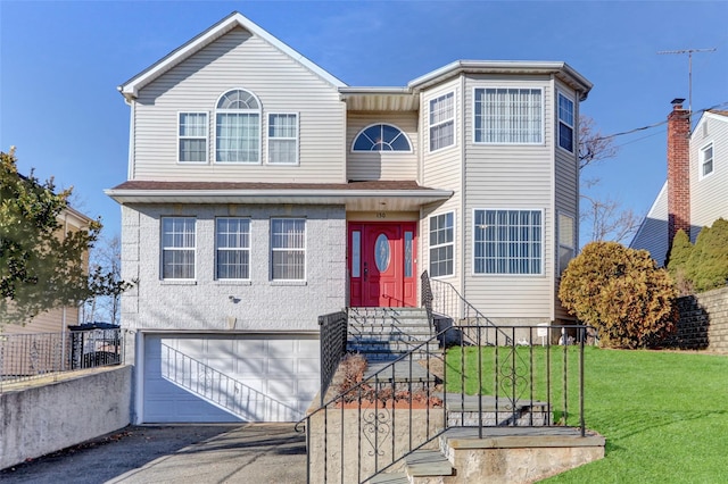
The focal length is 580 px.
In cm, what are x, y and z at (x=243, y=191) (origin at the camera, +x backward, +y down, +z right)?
(-1296, -113, -268)

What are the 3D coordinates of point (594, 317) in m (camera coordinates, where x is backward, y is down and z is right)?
(-11.95, 1.56, 4.75)

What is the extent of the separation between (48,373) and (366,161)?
28.0 ft

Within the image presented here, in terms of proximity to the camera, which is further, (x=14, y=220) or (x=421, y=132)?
(x=421, y=132)

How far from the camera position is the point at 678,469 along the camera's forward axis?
205 inches

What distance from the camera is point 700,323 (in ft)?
41.5

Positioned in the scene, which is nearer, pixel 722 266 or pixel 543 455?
pixel 543 455

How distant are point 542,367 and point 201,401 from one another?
7881 mm

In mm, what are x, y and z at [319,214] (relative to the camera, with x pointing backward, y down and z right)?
(-13469, -648, -1044)

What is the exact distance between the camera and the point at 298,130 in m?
14.3

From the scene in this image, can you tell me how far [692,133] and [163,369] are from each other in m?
18.0

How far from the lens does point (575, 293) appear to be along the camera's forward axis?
12383 millimetres

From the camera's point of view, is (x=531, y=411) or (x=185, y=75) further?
(x=185, y=75)

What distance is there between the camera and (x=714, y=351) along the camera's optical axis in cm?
1195

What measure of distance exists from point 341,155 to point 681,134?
462 inches

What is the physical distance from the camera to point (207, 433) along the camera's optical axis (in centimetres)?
1216

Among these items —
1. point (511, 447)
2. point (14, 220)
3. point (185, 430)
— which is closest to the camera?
point (511, 447)

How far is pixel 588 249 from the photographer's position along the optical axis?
1249cm

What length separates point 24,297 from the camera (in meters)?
9.95

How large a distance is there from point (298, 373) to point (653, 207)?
15979 millimetres

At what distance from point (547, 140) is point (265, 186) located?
21.9 ft

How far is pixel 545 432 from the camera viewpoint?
595 centimetres

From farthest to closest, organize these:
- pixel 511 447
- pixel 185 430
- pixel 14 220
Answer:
pixel 185 430 > pixel 14 220 > pixel 511 447
